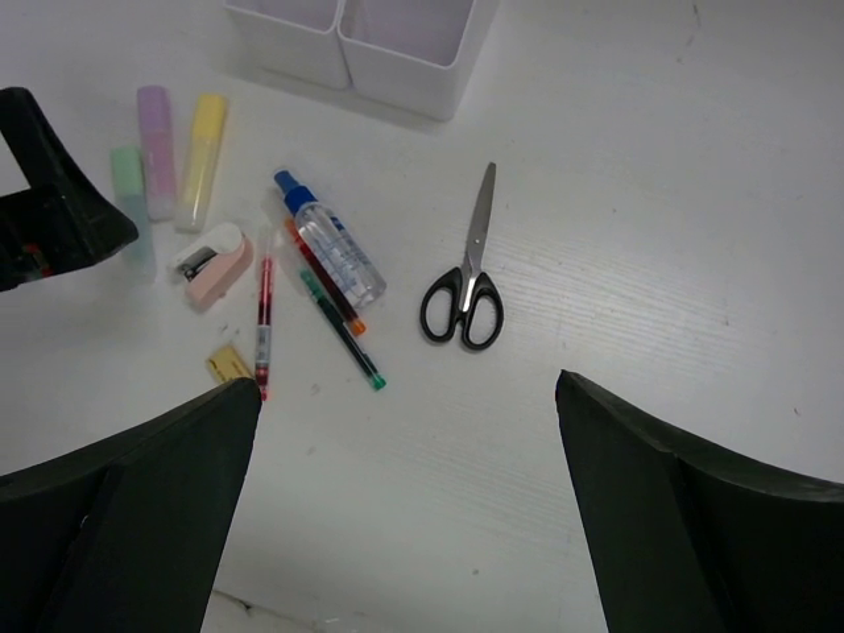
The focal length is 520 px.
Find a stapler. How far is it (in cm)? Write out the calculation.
Position in the image: (218, 257)
Edge pixels: (186, 286), (245, 238)
Span in the image = √((245 - 186)² + (286 - 238)²) = 76 px
Actual span ≈ 5.8 cm
Distance from the camera = focal length × actual span / span in the image = 520 × 5.8 / 76 = 39.7 cm
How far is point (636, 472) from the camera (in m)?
0.09
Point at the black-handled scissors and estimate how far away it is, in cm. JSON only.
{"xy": [470, 286], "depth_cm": 40.9}
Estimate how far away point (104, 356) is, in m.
0.41
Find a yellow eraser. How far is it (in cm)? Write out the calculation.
Position in the image: (227, 365)
Edge pixels: (214, 378), (241, 359)
Span in the image = √((241 - 214)² + (378 - 359)²) = 33 px
Actual span ≈ 2.5 cm
Distance from the camera = focal length × actual span / span in the image = 520 × 2.5 / 33 = 39.4 cm
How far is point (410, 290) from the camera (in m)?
0.41
